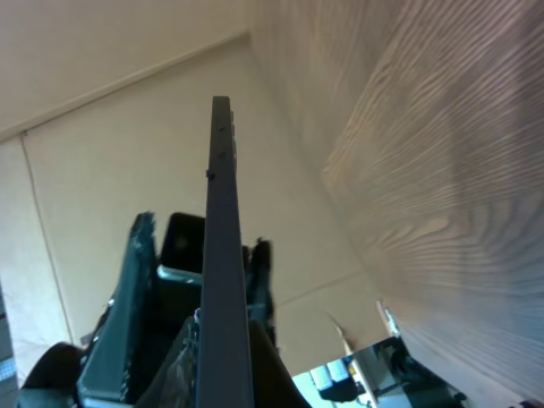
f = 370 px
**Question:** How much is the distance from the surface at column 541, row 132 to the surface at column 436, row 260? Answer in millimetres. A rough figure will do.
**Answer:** Around 239 millimeters.

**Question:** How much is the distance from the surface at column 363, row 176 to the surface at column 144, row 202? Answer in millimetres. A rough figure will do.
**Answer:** Around 571 millimeters.

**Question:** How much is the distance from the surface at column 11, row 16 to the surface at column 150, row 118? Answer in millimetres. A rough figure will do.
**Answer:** Around 403 millimeters.

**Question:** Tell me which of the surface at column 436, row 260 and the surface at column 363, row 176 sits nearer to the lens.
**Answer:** The surface at column 436, row 260.

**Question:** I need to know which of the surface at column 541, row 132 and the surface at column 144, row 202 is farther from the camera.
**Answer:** The surface at column 144, row 202.

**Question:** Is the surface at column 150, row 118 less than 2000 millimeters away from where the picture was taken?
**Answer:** Yes.

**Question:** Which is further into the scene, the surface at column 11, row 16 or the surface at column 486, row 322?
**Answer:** The surface at column 11, row 16.

